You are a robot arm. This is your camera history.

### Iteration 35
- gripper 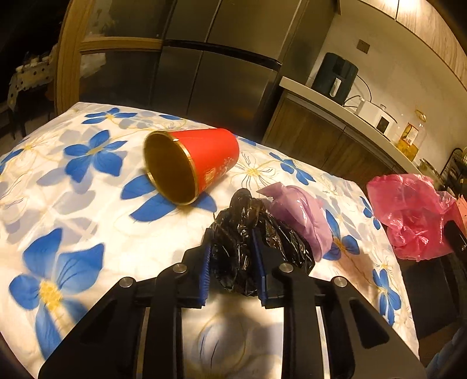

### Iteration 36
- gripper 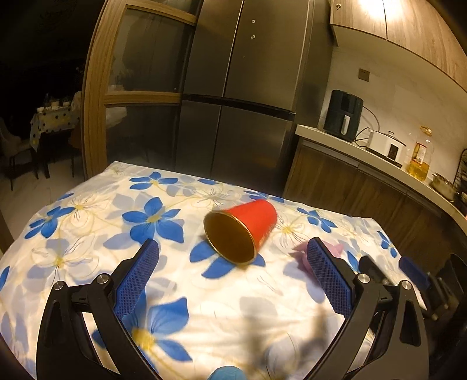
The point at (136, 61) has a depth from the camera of 727mm.
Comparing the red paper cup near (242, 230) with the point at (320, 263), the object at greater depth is the red paper cup near (242, 230).
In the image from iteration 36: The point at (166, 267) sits 181mm from the camera.
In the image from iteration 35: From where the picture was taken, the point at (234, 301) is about 112mm away.

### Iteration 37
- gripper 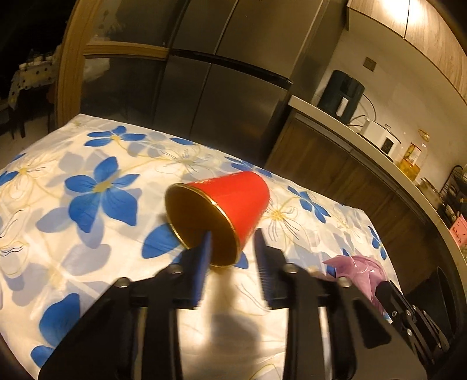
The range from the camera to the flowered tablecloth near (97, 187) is 152mm.
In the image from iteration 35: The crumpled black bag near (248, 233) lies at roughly 108mm from the camera.
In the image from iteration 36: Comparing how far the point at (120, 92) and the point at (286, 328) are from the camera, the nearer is the point at (286, 328).

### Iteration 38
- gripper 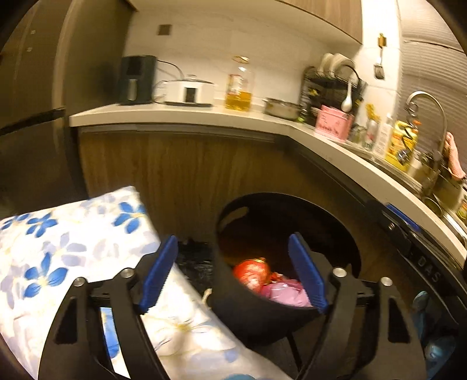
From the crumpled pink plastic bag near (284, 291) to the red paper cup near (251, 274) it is 67mm.
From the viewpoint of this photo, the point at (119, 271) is 209mm away.
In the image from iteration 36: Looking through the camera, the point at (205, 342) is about 114mm away.
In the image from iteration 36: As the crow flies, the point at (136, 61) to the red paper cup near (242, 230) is 1104mm.
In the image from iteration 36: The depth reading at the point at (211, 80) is 822mm.
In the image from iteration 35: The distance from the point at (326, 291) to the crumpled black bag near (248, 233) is 58mm.
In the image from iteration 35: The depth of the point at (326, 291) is 62mm.
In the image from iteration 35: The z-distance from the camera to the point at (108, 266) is 96mm.
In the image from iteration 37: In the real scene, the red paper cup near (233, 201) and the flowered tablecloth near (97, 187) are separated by 147mm, point to point.
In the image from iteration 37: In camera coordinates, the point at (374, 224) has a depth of 656mm.
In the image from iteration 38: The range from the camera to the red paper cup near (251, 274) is 289mm.
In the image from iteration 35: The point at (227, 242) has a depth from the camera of 103mm.
